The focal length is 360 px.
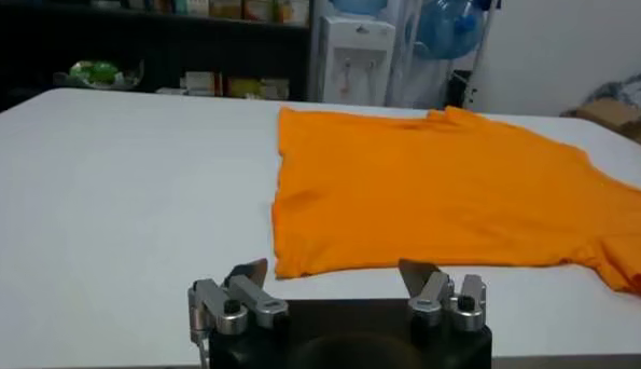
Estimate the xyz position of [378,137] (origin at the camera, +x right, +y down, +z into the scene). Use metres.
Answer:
(0.102, -0.082, 0.622)

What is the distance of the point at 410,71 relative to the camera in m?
2.007

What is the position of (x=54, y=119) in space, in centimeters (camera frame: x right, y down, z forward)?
(-45.2, -11.1, 59.5)

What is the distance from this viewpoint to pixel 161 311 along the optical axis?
0.942 feet

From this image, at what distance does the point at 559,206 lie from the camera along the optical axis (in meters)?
0.472

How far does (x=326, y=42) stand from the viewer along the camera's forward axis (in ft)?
5.066

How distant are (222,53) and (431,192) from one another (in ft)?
5.448

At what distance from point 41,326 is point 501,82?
7.704 ft

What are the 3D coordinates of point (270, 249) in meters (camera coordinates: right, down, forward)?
(-0.051, 0.066, 0.362)

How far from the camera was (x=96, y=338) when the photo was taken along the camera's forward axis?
0.858 feet

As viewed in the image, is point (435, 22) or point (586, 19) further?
point (586, 19)

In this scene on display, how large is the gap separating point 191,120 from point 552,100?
7.605ft

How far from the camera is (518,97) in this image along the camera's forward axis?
215.5cm

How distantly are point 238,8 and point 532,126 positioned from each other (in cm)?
141.9

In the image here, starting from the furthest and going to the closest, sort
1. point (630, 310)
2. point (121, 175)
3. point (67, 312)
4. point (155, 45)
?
1. point (155, 45)
2. point (121, 175)
3. point (630, 310)
4. point (67, 312)

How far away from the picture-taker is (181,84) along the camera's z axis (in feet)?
5.875

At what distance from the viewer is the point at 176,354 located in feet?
0.839

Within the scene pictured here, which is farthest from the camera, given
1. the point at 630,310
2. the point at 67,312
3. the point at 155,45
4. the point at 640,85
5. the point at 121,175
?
the point at 640,85

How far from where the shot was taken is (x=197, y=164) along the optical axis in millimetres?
504

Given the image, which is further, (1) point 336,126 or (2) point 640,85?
(2) point 640,85

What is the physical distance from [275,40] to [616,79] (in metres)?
2.082

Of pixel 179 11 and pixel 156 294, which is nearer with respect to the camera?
pixel 156 294

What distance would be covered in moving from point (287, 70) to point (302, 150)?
147.3 centimetres
